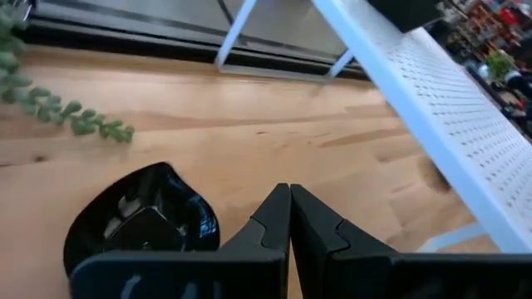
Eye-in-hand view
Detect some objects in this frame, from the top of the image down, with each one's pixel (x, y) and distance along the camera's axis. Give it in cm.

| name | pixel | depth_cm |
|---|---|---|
| green succulent plant | [499, 63] | 143.4 |
| green succulent plant | [39, 102] | 18.1 |
| white perforated metal shelf | [484, 158] | 17.3 |
| black bowl | [150, 208] | 19.1 |

